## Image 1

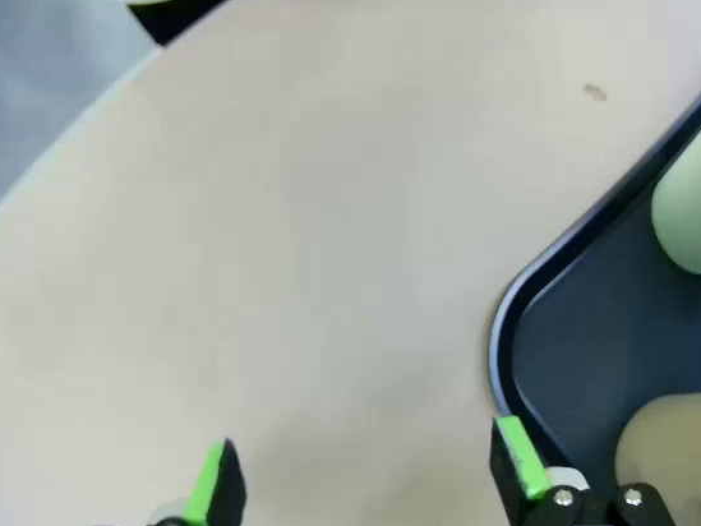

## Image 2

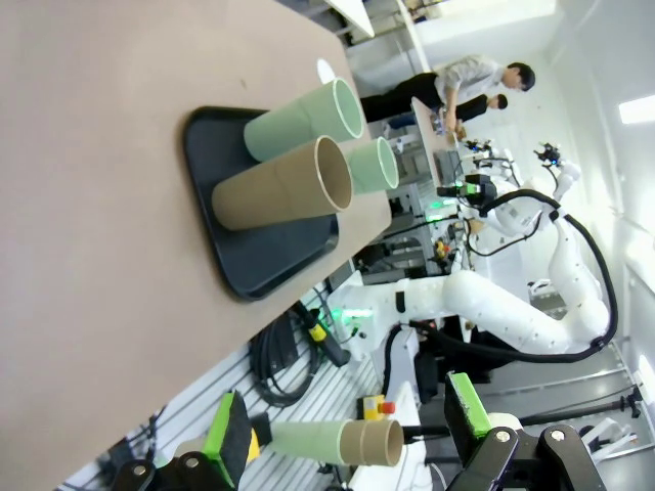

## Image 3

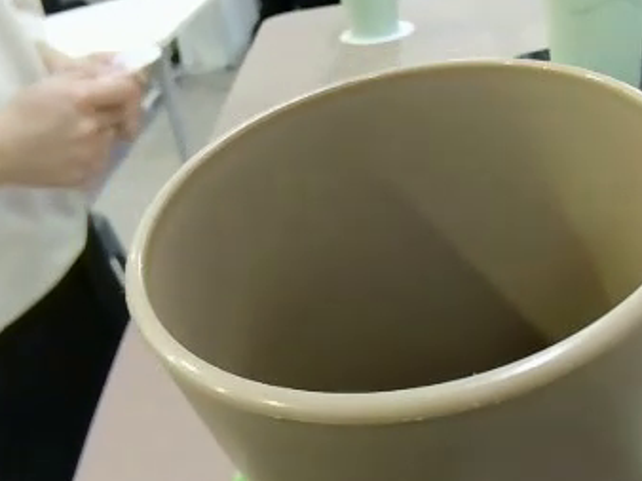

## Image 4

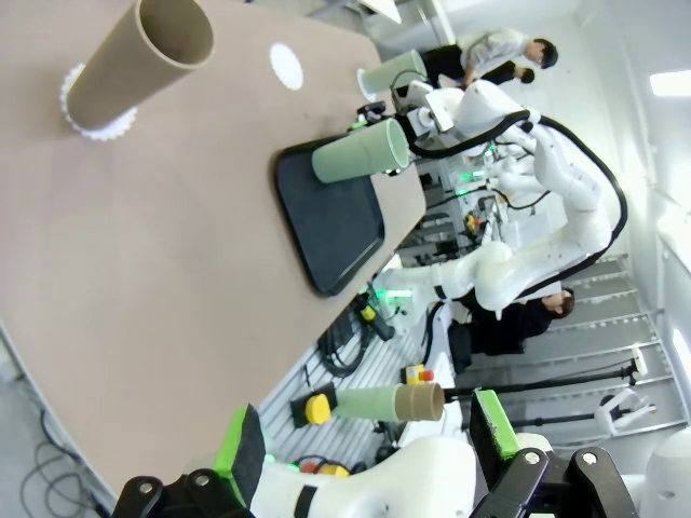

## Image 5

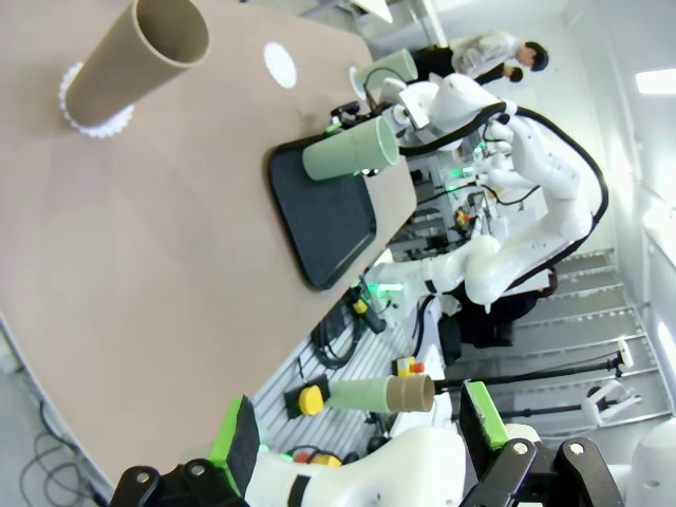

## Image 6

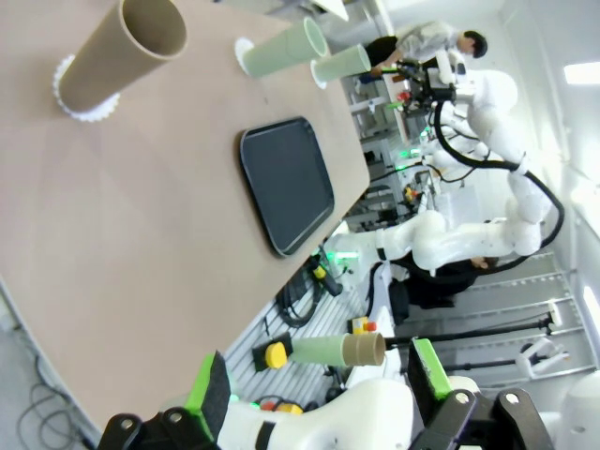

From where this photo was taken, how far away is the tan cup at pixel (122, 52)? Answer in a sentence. From where the picture was taken, the tan cup at pixel (122, 52) is about 0.245 m away.
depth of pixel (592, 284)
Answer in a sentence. Pixel (592, 284) lies at roughly 2.919 m from the camera.
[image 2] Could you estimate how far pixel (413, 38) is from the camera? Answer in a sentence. The estimated depth of pixel (413, 38) from the camera is 3.203 m.
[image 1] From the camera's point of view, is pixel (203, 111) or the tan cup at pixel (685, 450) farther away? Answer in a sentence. For the tan cup at pixel (685, 450) versus pixel (203, 111), the deeper object is pixel (203, 111).
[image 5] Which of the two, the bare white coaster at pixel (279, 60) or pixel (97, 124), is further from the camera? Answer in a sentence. When the bare white coaster at pixel (279, 60) and pixel (97, 124) are compared by camera distance, the farther is the bare white coaster at pixel (279, 60).
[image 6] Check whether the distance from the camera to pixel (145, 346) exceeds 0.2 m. yep
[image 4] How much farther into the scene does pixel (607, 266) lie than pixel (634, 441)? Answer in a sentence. The front-to-back separation from pixel (634, 441) back to pixel (607, 266) is 2.385 m.
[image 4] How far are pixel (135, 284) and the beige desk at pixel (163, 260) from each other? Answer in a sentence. Taking depth into account, pixel (135, 284) and the beige desk at pixel (163, 260) are 0.047 m apart.
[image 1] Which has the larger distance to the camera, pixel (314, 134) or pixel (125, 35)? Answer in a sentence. Of pixel (314, 134) and pixel (125, 35), the one with the larger depth is pixel (125, 35).
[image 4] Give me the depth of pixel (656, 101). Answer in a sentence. Looking through the camera, pixel (656, 101) is about 2.655 m away.
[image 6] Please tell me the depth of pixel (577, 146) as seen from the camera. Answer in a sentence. The camera depth at pixel (577, 146) is 2.855 m.
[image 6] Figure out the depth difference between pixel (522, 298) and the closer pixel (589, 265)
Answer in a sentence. Subtracting the depth of pixel (589, 265) from that of pixel (522, 298) gives 0.736 m.
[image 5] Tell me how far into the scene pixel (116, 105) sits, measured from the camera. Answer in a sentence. Along the camera's viewing axis, pixel (116, 105) is 0.297 m out.
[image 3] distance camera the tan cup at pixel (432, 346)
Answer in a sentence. Seen from the camera, the tan cup at pixel (432, 346) lies at a depth of 0.145 m.
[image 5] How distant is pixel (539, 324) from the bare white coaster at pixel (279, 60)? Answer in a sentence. The vector from the bare white coaster at pixel (279, 60) to pixel (539, 324) has a length of 4.653 m.
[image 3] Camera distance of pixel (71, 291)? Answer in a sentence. Pixel (71, 291) has a depth from the camera of 0.634 m.
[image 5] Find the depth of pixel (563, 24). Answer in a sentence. Pixel (563, 24) sits 4.023 m from the camera.
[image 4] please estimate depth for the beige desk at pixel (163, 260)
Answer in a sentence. The beige desk at pixel (163, 260) has a depth from the camera of 0.405 m.
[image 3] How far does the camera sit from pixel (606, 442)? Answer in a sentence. Looking through the camera, pixel (606, 442) is about 0.073 m away.
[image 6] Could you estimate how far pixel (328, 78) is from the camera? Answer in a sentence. From where the picture was taken, pixel (328, 78) is about 0.974 m away.
